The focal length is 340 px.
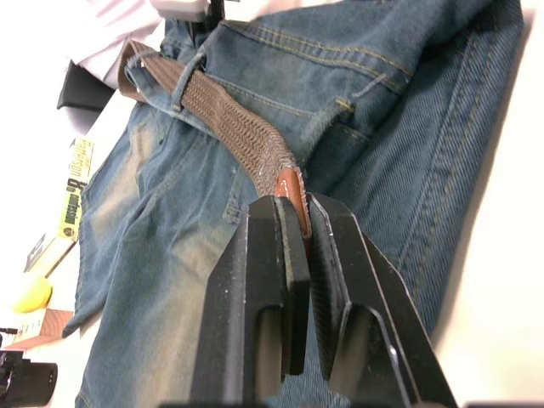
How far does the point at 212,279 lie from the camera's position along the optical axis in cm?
6.7

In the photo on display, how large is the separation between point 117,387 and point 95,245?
0.763 feet

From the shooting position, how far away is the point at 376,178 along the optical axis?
0.490 feet

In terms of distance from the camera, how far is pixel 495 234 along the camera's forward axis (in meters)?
0.113

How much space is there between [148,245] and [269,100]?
0.578ft

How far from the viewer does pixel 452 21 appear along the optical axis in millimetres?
146

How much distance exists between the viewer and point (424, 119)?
142 mm

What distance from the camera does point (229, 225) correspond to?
0.227 m

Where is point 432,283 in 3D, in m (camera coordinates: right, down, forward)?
(0.059, 0.029, 0.121)

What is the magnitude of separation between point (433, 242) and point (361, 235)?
68 millimetres

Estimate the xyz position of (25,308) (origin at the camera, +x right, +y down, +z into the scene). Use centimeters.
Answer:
(-37.7, 16.1, 50.7)

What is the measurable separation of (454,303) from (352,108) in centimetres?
9.8

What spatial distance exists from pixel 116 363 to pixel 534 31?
34.7 cm

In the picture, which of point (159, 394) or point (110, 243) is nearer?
point (159, 394)

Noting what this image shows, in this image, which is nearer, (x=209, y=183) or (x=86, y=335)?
(x=209, y=183)

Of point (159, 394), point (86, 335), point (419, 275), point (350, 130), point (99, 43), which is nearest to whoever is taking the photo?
point (419, 275)

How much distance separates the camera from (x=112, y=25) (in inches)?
30.82

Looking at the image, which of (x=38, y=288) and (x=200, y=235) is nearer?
(x=200, y=235)

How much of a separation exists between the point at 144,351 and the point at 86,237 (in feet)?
0.953

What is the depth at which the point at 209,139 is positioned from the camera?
0.293 m

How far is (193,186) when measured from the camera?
11.38 inches

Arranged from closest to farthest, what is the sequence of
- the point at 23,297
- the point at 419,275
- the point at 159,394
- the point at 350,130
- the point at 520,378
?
the point at 520,378, the point at 419,275, the point at 350,130, the point at 159,394, the point at 23,297

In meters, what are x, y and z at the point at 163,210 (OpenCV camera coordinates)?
(-0.100, 0.006, 0.312)
